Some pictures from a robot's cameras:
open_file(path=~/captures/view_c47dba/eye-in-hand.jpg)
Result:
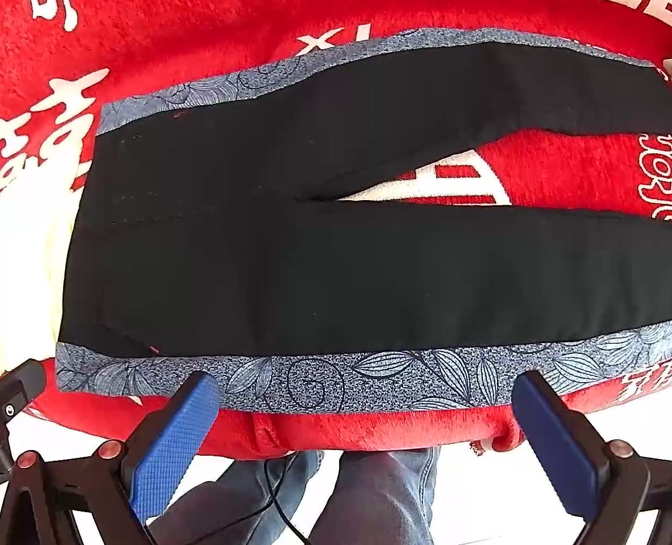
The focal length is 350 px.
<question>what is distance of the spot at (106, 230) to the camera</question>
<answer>about 318 mm</answer>
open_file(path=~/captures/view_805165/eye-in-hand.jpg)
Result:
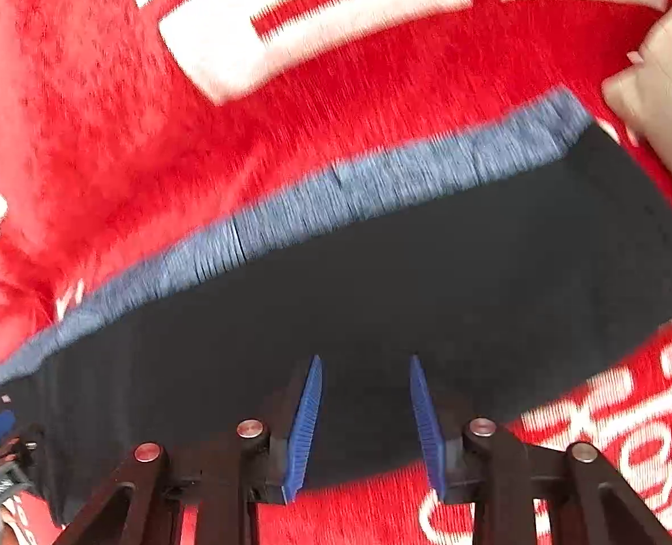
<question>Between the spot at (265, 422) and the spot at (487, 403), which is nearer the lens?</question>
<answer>the spot at (265, 422)</answer>
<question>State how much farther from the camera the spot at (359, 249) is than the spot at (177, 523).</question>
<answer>about 135 mm</answer>
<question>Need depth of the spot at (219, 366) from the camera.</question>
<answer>about 202 mm</answer>
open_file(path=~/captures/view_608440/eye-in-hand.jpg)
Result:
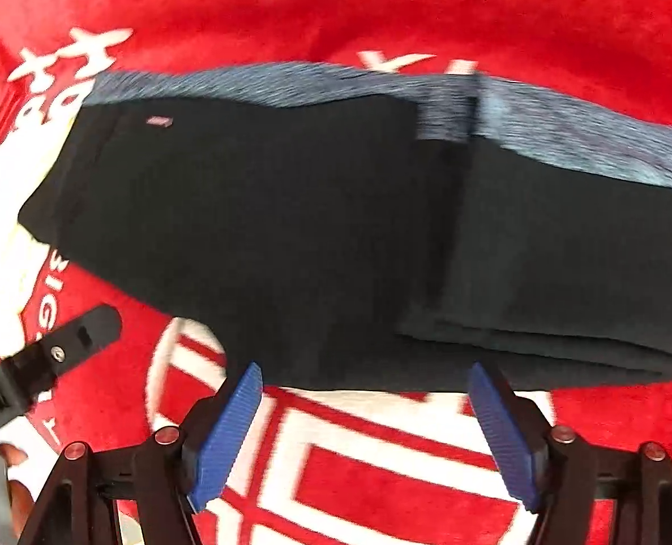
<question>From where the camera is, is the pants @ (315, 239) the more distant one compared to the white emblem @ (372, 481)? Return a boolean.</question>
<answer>true</answer>
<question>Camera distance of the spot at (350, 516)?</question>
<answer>about 157 mm</answer>
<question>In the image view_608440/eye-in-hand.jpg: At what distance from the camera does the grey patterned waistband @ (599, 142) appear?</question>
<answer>about 155 mm</answer>
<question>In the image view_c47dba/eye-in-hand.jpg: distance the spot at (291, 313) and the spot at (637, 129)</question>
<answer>about 403 mm</answer>
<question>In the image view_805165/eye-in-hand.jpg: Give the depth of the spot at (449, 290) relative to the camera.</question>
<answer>about 178 mm</answer>
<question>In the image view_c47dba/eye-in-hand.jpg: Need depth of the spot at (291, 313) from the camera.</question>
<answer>about 283 mm</answer>
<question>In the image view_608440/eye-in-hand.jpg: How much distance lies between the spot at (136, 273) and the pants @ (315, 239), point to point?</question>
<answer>about 142 mm</answer>
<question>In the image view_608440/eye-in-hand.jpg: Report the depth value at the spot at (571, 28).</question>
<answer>about 155 mm</answer>
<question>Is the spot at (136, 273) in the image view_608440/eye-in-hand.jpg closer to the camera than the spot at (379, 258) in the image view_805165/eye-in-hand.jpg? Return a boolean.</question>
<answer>false</answer>
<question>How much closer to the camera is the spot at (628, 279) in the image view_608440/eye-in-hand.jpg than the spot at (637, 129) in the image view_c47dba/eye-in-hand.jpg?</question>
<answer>110 mm</answer>
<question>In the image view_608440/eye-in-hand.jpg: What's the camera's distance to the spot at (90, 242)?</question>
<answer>about 244 mm</answer>
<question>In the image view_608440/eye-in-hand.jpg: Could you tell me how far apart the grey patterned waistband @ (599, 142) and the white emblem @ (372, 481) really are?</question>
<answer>about 236 mm</answer>
